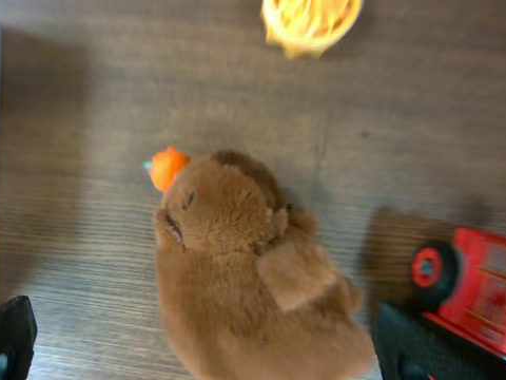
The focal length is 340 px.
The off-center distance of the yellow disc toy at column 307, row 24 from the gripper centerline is 5.3 centimetres to the right.
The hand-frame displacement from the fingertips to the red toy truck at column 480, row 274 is 13.0 centimetres to the right, 3.3 centimetres down and 5.8 centimetres forward.
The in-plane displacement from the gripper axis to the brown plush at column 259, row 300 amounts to 2.1 centimetres to the right and 2.5 centimetres down.
